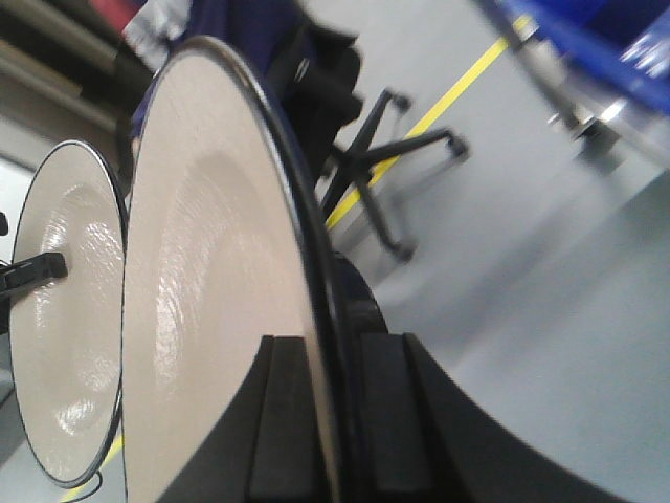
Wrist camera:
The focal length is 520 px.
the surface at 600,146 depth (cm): 127
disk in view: Yes.
